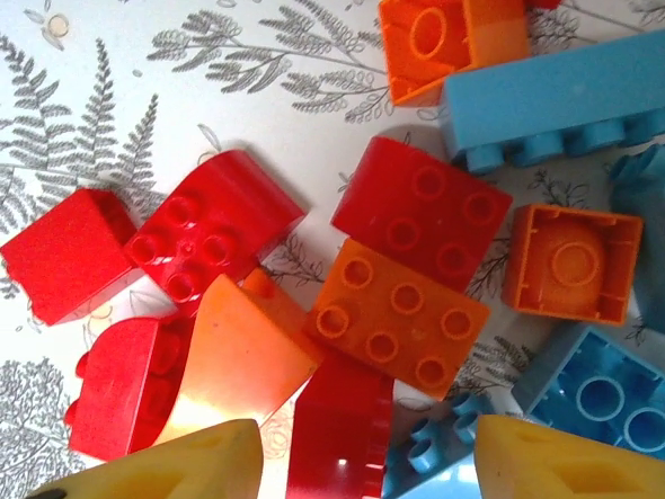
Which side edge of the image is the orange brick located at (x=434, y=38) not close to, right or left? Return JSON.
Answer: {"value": "left"}
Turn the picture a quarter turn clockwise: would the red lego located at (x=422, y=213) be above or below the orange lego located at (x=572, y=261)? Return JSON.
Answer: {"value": "above"}
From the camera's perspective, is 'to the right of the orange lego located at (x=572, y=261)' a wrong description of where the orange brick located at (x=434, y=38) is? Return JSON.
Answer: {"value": "yes"}
